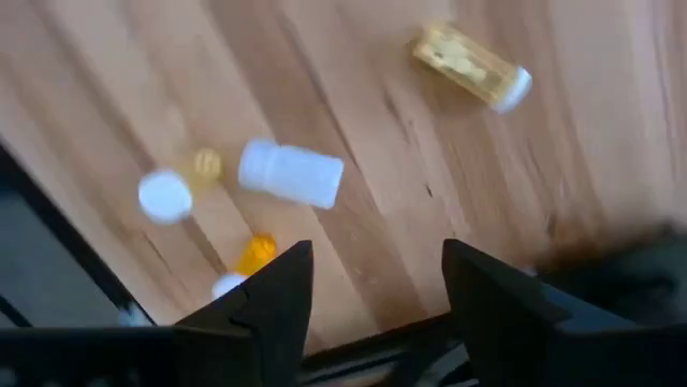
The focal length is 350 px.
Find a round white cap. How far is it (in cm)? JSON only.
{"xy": [165, 197], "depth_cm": 18.8}
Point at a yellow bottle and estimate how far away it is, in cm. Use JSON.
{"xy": [495, 80], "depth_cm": 21.1}
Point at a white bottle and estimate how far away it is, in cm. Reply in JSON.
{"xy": [287, 171], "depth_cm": 18.9}
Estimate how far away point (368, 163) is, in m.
0.239
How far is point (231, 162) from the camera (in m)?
0.244
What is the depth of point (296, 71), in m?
0.217
